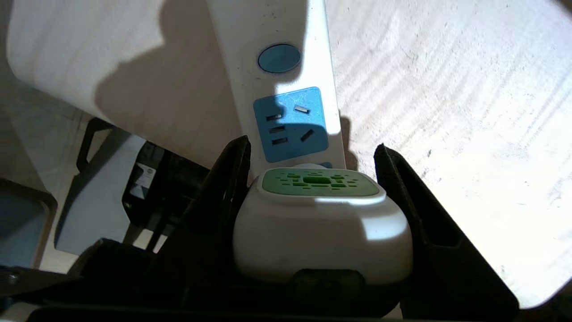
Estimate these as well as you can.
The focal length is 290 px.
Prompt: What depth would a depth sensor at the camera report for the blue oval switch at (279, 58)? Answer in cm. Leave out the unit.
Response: 13.7

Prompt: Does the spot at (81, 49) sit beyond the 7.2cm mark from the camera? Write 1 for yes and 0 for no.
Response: 1

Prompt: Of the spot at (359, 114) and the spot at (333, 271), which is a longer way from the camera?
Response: spot at (359, 114)

